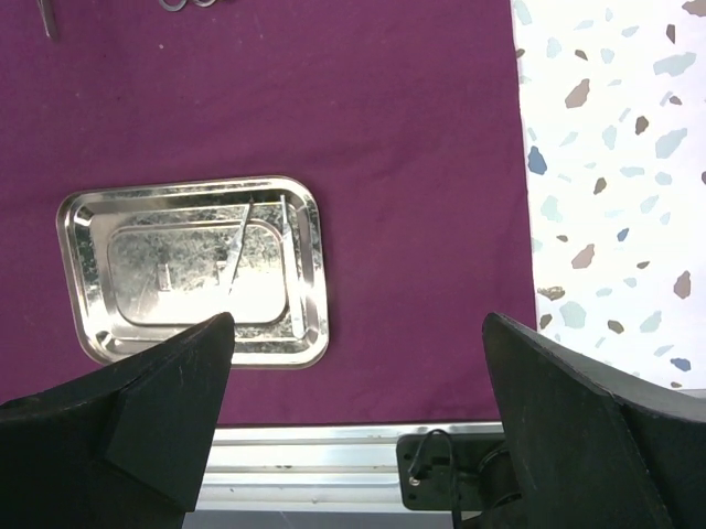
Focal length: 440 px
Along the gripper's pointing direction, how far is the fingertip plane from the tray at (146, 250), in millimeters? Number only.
181

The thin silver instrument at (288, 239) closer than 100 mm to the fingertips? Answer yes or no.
no

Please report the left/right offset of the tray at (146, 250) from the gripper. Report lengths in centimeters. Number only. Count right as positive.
-19.4

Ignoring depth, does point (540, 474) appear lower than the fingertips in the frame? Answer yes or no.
yes

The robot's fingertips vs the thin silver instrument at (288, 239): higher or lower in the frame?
lower

